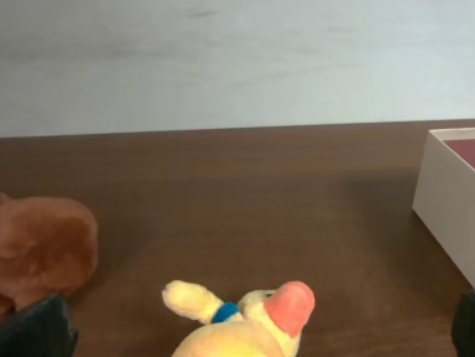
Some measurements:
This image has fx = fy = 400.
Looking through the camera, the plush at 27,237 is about 28.8 centimetres away.
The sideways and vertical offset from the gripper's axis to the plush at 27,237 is 17.3 centimetres to the left and 9.8 centimetres down.
